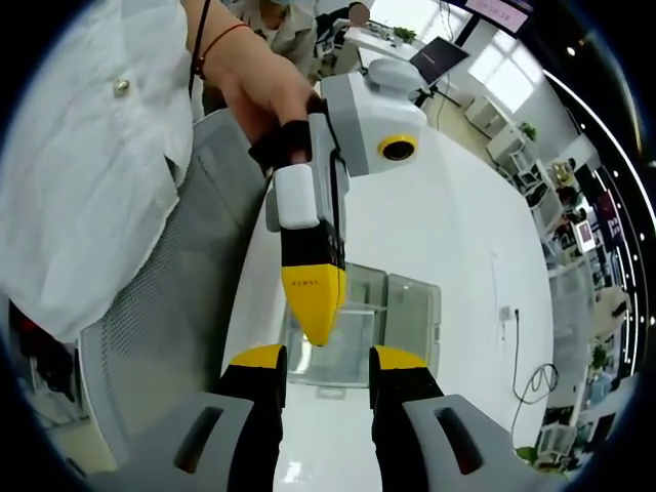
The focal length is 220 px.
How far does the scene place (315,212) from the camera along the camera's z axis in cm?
10.4

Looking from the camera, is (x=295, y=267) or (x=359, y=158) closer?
(x=295, y=267)

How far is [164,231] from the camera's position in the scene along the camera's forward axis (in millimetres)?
173

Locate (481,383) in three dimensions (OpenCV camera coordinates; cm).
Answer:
(33.8, 29.6, 32.3)

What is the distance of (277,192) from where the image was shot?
0.105 meters

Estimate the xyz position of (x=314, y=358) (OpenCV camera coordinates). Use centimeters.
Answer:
(-2.0, 14.6, 26.9)

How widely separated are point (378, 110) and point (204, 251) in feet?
0.800

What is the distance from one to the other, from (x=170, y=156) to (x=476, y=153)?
12.244 feet

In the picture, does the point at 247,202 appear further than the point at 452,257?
No

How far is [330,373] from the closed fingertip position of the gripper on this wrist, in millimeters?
176

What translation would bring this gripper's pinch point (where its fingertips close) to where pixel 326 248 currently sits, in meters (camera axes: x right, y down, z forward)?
(-0.005, -0.063, -0.018)

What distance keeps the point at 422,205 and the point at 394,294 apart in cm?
24.6

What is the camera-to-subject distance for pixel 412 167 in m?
0.497

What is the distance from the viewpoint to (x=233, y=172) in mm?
265

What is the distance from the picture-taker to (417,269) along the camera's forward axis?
1.240ft

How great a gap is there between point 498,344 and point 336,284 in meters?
0.537

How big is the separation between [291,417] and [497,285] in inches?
22.10

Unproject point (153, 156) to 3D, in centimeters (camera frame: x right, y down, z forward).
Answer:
(-13.7, -7.3, 11.5)

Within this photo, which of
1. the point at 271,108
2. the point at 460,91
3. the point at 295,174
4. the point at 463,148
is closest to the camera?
the point at 295,174

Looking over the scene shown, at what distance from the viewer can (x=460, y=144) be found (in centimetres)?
246.6

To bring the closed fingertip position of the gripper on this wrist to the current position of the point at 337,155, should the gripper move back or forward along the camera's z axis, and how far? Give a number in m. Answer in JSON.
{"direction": "forward", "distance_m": 0.021}

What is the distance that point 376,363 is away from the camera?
8.7 centimetres

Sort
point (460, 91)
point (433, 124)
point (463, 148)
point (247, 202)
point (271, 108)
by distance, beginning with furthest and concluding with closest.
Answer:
point (460, 91) > point (433, 124) > point (463, 148) > point (247, 202) > point (271, 108)

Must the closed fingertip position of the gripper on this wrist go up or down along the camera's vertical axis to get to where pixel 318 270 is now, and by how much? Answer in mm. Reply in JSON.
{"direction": "up", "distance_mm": 52}

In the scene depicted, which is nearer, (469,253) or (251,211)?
(251,211)

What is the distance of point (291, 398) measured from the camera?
0.784 ft

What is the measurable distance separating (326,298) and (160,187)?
0.165m
